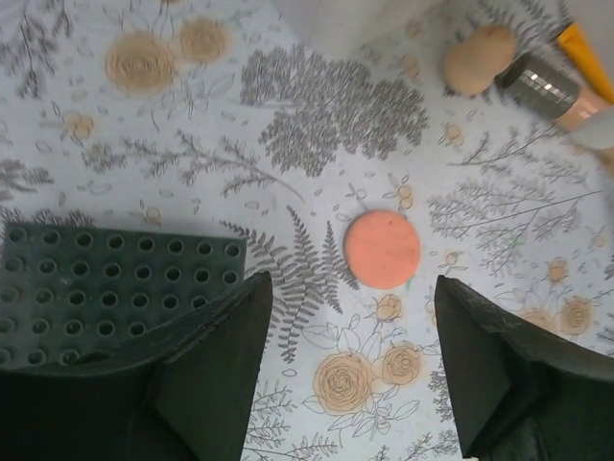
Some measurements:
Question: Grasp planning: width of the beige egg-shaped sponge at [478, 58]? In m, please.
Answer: 0.032 metres

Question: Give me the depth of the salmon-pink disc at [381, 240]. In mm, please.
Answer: 277 millimetres

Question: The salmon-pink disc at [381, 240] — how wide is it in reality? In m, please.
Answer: 0.052 metres

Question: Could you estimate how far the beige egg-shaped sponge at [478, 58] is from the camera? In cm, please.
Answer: 27.1 centimetres

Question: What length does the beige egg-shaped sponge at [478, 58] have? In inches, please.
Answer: 2.0 inches

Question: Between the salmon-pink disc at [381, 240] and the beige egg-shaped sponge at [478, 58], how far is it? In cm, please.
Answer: 13.6 centimetres

